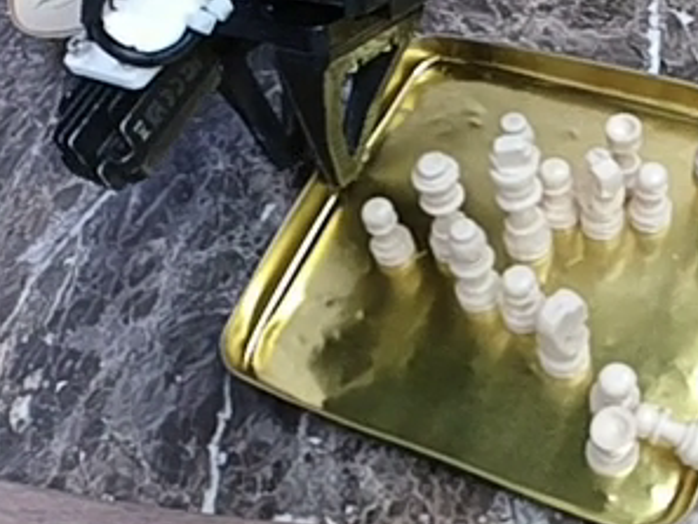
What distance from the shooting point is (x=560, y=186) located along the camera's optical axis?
0.29 metres

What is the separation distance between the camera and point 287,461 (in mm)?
278

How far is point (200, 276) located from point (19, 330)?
3.64 inches

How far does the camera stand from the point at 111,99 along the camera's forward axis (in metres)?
0.22

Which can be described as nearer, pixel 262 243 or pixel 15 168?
pixel 262 243

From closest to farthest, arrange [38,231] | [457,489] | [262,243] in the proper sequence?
[457,489] < [262,243] < [38,231]

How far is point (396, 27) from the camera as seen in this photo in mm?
286

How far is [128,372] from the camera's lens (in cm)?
31.6

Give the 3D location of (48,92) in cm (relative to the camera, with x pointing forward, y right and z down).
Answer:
(43.0, -17.1, -9.4)

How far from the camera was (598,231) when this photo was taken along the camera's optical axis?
286 millimetres

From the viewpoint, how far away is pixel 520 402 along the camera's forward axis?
0.863 feet

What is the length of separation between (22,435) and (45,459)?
0.02 m

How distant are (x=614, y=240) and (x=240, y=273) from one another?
14.7cm

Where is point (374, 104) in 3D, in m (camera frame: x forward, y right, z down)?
(0.321, 0.010, -0.063)

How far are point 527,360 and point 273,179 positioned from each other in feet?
0.46

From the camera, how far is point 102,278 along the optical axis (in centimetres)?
34.6

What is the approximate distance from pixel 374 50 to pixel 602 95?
101 millimetres

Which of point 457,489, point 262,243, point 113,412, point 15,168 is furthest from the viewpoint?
point 15,168

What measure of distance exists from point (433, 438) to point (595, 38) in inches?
7.55

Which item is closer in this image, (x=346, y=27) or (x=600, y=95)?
(x=346, y=27)

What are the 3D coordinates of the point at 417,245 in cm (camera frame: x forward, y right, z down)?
(30.5, 2.6, -0.6)

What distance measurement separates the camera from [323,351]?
0.29 metres

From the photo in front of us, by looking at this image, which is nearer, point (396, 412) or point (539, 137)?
point (396, 412)
